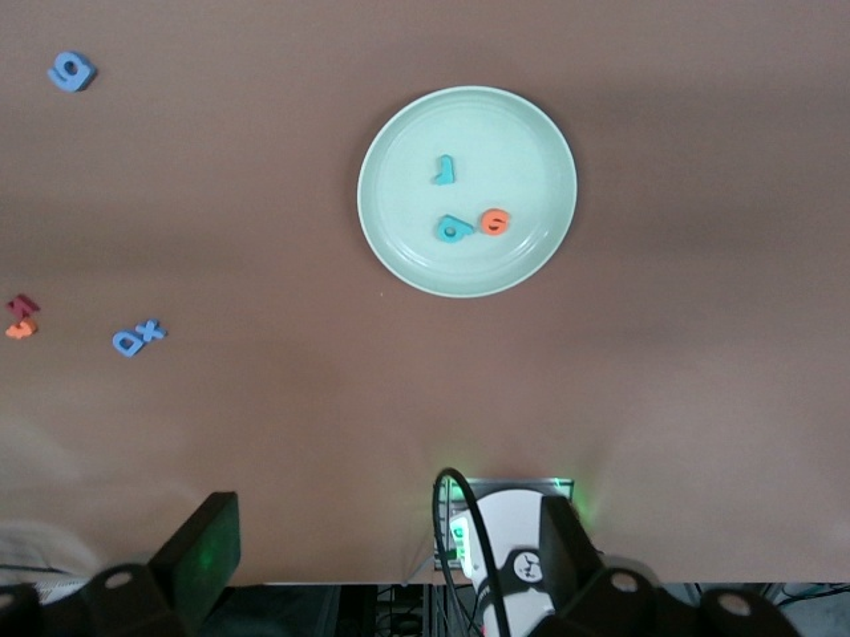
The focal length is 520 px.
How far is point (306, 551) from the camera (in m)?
0.81
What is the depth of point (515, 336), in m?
0.58
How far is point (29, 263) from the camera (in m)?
0.53
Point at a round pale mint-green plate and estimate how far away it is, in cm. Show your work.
Location: (509, 151)
Opposite edges: (359, 191), (575, 191)
Size in the image = 575 - 359 = 216 px
Actual size ~ 19.5 cm
Depth = focal length * actual size / size in the image = 520 * 19.5 / 216 = 46.9 cm
